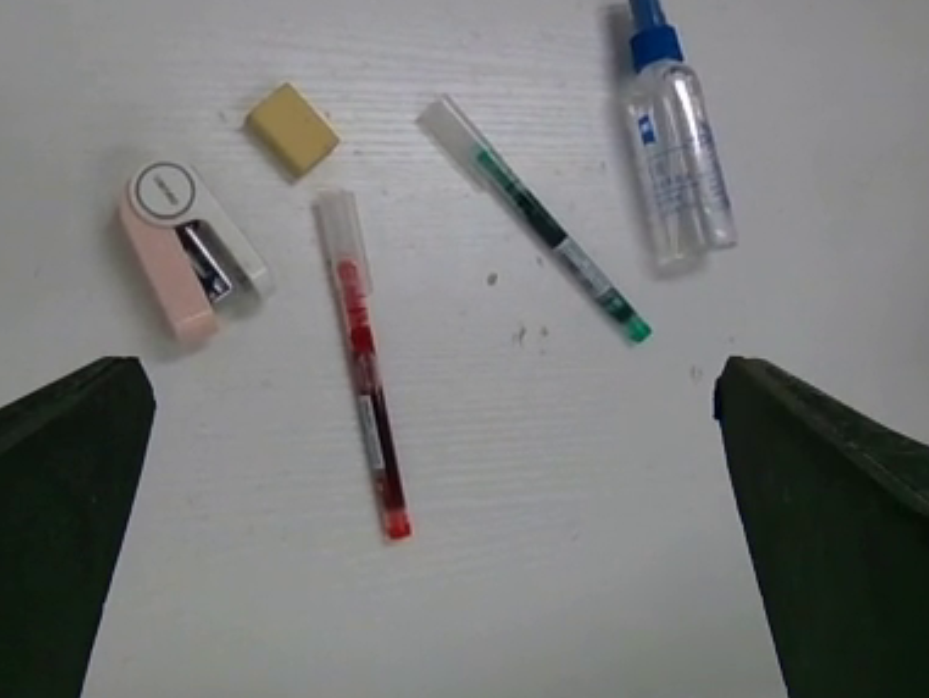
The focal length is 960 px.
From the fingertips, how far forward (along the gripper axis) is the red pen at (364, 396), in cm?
approximately 12.0cm

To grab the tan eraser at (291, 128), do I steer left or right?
left

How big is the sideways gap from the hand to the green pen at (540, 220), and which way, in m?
0.037m right

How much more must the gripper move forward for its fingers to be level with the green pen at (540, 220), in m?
approximately 0.199m

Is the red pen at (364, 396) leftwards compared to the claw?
yep

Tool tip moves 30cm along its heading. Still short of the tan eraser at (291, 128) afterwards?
nope

